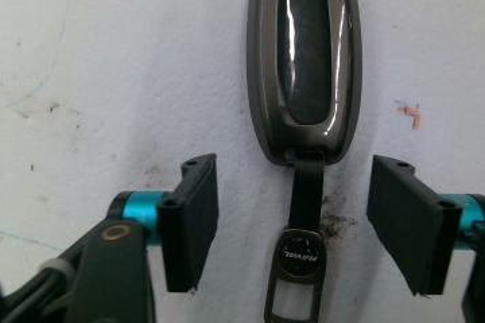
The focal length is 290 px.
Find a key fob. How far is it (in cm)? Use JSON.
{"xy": [306, 74], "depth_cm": 10.1}
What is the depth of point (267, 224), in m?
0.121
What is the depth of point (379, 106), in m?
0.116
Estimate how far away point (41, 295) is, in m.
0.055
